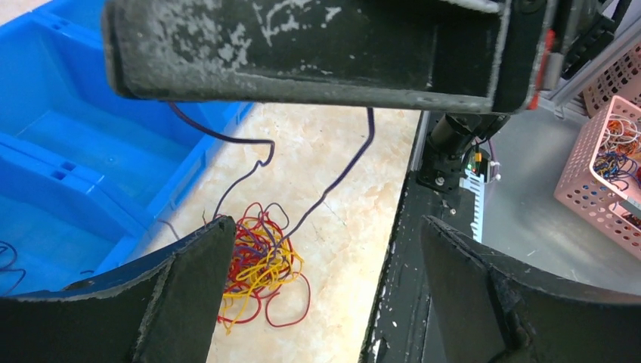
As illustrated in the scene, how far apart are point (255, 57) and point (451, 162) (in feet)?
1.75

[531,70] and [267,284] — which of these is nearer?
[531,70]

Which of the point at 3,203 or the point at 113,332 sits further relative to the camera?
the point at 3,203

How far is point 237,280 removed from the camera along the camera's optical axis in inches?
13.89

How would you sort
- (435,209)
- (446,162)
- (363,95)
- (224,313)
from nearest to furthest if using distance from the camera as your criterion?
(363,95) < (224,313) < (435,209) < (446,162)

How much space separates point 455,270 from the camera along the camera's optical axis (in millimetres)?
106

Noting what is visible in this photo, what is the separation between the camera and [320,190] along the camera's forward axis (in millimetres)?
466

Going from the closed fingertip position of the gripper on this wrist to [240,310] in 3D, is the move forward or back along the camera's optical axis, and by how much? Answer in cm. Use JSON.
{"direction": "forward", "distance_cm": 20.6}

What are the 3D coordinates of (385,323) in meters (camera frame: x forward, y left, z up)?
(0.386, -0.070, -0.168)

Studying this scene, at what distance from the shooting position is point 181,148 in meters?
0.44

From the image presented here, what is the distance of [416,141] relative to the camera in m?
0.57

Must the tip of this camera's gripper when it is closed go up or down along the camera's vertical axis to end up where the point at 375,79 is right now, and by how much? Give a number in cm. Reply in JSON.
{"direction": "up", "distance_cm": 4.1}

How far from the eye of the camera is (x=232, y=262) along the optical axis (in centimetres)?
35.7

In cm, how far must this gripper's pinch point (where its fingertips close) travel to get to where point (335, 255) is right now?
28.0

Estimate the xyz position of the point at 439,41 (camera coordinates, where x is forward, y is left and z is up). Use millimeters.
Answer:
(82, -29, 35)

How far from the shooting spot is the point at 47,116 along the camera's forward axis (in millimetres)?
419

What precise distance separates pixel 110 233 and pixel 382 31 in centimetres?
36.1

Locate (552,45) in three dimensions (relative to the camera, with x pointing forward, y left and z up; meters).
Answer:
(0.082, -0.058, 0.035)

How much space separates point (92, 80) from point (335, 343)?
1.425 ft

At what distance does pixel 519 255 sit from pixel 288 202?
13.95 inches

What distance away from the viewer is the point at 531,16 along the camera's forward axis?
2.93 inches

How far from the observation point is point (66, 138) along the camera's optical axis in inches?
16.13

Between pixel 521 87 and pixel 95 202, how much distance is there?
0.32 metres

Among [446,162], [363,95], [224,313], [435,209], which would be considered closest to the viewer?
[363,95]

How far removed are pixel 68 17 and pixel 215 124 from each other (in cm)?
22.0

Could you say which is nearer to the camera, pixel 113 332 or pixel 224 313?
pixel 113 332

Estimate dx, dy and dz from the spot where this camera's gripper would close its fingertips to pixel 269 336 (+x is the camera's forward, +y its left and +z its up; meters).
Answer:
(0.200, 0.061, -0.148)
